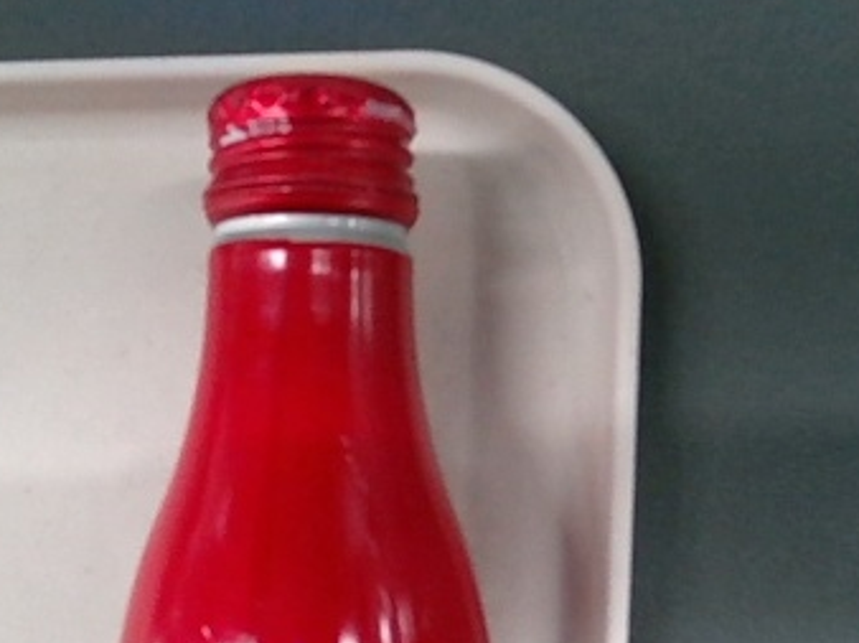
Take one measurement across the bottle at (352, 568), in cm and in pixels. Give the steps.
Actual size ≈ 4.5 cm
Edges: (141, 568), (471, 568)
Apparent size = 471 - 141 = 330 px
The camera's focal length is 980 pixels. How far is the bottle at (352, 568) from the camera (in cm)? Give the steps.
Distance = focal length · actual size / apparent size = 980 · 4.5 / 330 = 13.4 cm
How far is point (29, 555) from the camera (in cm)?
16.6
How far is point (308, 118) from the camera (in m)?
0.125
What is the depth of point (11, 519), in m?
0.166
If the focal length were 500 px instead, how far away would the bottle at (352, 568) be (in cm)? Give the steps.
Distance = focal length · actual size / apparent size = 500 · 4.5 / 330 = 6.8 cm
